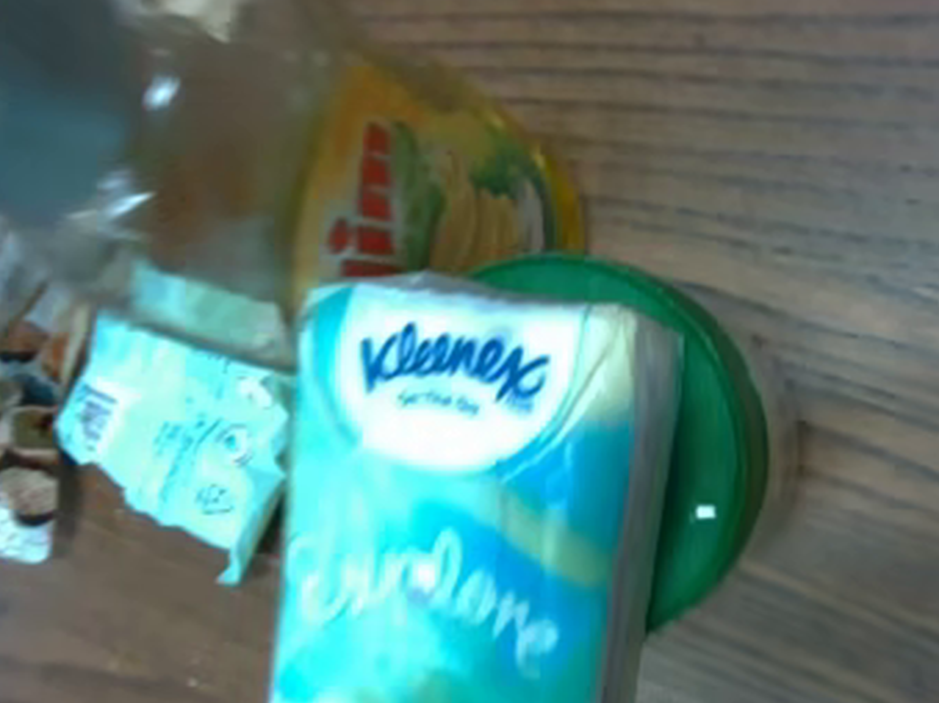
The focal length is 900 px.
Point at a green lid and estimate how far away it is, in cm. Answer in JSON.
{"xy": [716, 491], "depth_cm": 13.6}
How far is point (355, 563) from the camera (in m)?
0.128
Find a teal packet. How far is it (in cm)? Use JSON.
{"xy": [488, 397], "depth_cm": 11.8}
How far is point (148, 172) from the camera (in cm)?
10.9
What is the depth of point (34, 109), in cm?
9.3
